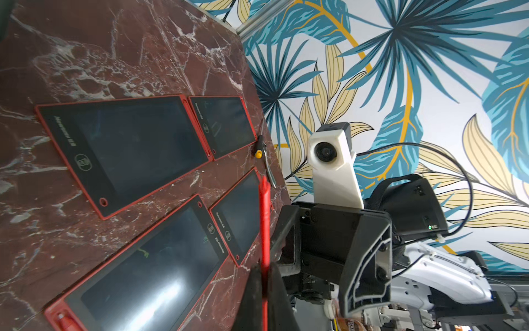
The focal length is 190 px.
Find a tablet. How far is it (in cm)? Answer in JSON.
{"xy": [129, 145], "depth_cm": 28.2}
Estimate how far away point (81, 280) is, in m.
0.209
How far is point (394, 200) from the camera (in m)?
0.221
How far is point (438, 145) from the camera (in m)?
0.548
